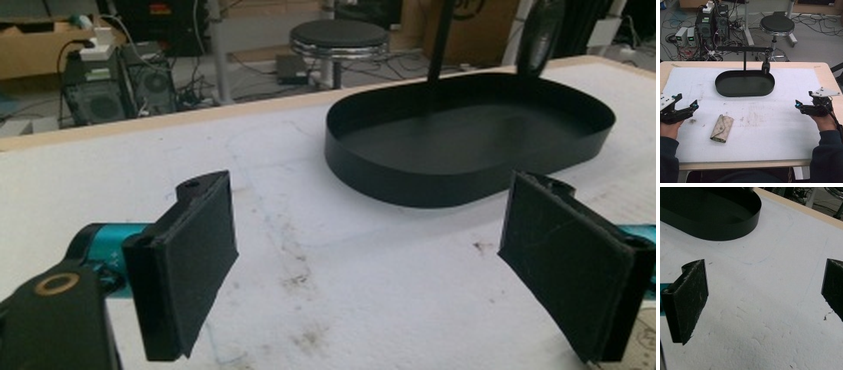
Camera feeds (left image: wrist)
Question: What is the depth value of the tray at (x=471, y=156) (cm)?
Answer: 33.6 centimetres

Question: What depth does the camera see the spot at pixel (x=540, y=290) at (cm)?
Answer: 8.7 centimetres

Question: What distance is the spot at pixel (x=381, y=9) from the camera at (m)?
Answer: 2.636 metres

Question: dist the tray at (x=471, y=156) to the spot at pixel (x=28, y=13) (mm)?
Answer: 2937 millimetres

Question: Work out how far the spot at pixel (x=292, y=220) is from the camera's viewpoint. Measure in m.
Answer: 0.260 metres

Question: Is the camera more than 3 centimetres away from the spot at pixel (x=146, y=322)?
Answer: yep

